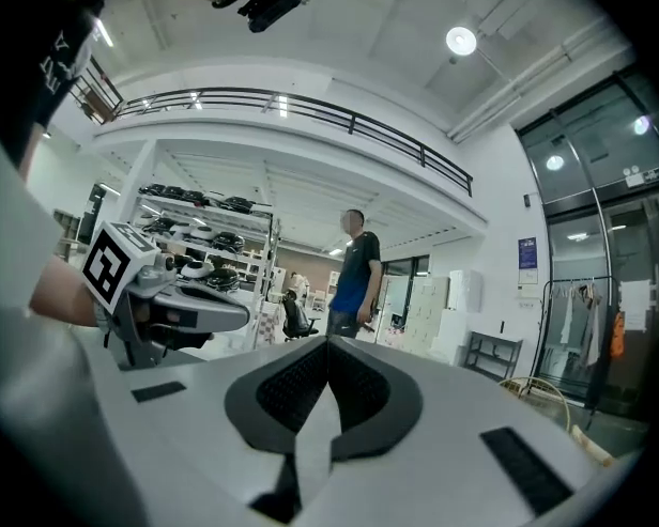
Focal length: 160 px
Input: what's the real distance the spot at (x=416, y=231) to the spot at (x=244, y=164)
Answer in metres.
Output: Approximately 3.739 m.
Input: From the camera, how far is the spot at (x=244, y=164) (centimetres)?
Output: Maybe 218.6 cm.
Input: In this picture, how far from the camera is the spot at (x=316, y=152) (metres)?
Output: Maybe 1.584 m.
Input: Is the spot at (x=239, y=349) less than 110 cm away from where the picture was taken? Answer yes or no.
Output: No.
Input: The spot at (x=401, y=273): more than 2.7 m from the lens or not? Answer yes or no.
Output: Yes.
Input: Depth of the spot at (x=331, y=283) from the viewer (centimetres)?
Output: About 580.8 cm from the camera.
